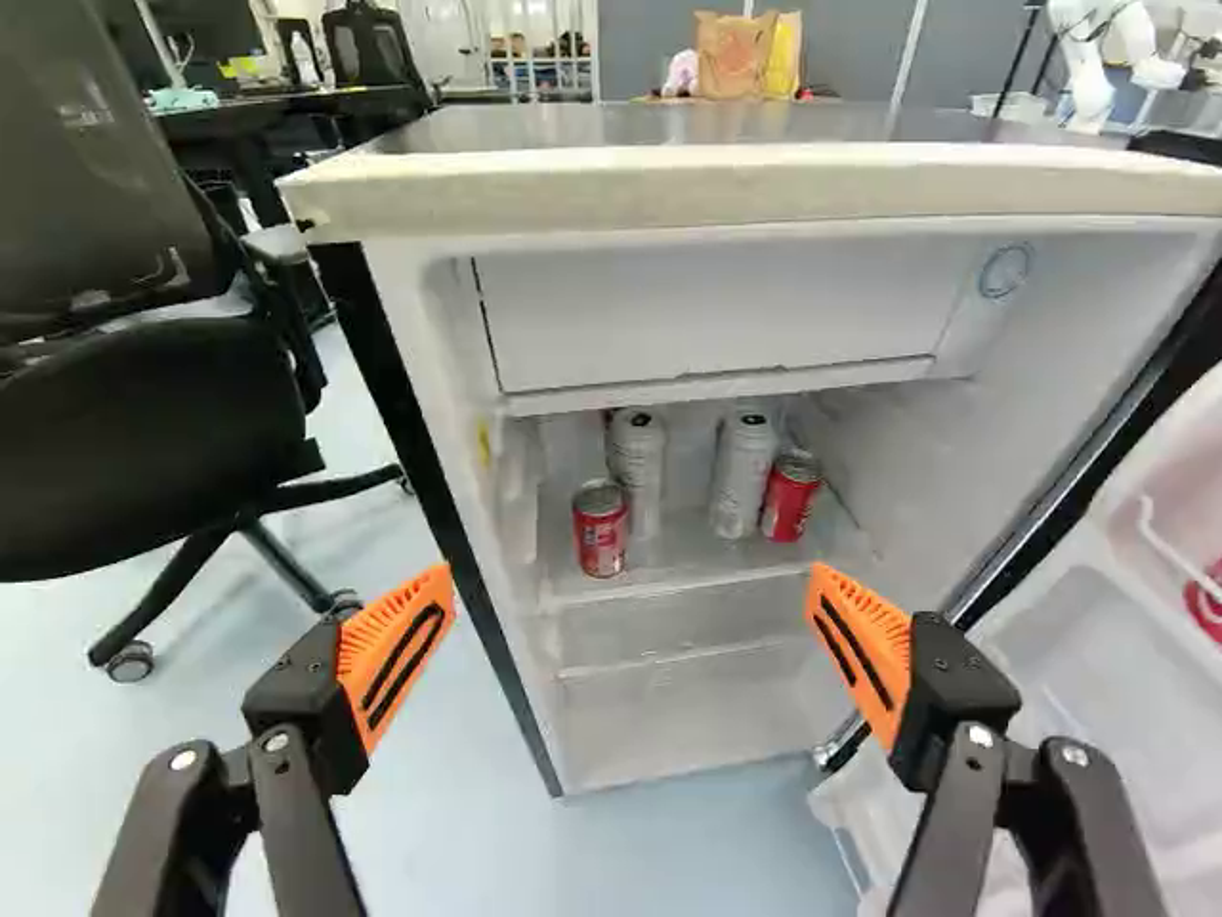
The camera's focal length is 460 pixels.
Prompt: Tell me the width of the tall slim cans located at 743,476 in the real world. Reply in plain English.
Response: About 5.3 cm.

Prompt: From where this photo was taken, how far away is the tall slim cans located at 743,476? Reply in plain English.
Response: Roughly 48.8 cm.

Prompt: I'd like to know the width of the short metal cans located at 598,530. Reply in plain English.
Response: Something like 5.5 cm.

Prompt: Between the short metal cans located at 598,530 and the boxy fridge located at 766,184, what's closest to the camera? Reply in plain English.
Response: The boxy fridge is nearer.

